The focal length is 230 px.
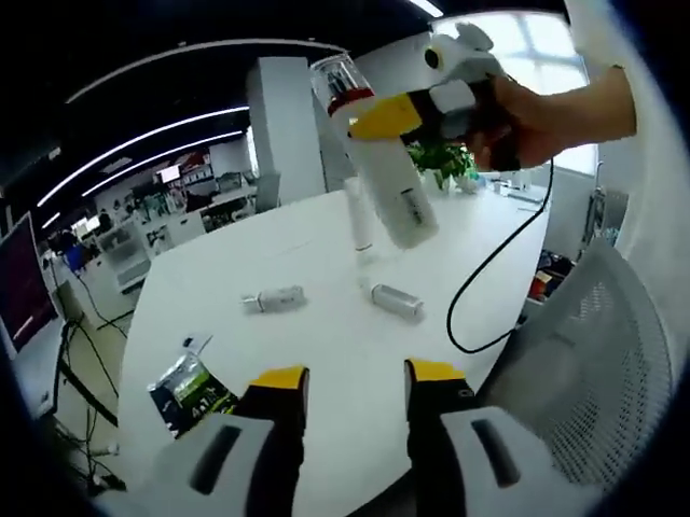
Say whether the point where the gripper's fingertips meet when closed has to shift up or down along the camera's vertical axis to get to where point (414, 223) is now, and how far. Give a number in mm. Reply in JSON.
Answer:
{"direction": "up", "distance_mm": 76}

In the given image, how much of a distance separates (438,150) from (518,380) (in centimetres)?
99.5

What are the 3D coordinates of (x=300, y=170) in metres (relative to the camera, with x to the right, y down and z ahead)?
(-0.673, -1.221, 2.930)

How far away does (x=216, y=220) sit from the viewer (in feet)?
8.452

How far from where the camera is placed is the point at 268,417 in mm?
61

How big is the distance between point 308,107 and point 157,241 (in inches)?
102.03

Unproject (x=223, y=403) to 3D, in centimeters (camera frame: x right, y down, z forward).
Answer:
(-16.1, 18.5, 21.5)

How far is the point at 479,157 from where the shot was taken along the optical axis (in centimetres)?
18.1

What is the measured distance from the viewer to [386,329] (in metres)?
0.322

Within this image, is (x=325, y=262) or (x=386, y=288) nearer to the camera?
(x=386, y=288)

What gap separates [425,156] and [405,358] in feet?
3.147

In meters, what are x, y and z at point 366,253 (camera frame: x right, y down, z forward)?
(0.038, -0.012, 0.510)

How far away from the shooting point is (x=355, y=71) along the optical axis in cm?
13.5

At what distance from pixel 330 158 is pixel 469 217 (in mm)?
3376

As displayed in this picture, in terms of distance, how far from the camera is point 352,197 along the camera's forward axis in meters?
0.440

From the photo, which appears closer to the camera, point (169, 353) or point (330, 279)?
point (169, 353)

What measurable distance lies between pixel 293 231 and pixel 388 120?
0.691 m

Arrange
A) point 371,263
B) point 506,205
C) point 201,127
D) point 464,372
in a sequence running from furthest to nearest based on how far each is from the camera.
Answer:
point 201,127, point 506,205, point 371,263, point 464,372

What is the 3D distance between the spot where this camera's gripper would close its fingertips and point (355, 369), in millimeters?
167

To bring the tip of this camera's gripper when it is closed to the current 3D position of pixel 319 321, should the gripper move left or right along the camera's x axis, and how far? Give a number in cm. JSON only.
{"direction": "left", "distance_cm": 4.5}

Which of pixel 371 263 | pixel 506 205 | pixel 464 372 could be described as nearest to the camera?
pixel 464 372

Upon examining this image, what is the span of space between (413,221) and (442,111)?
8.5cm

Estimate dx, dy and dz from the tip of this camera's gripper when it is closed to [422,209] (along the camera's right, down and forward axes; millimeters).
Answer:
(56, -87, 34)

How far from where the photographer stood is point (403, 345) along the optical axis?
0.951 feet

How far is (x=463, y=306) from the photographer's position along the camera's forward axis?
336 mm

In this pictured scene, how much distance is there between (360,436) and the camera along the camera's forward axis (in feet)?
0.594

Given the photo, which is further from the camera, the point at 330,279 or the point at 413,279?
the point at 330,279
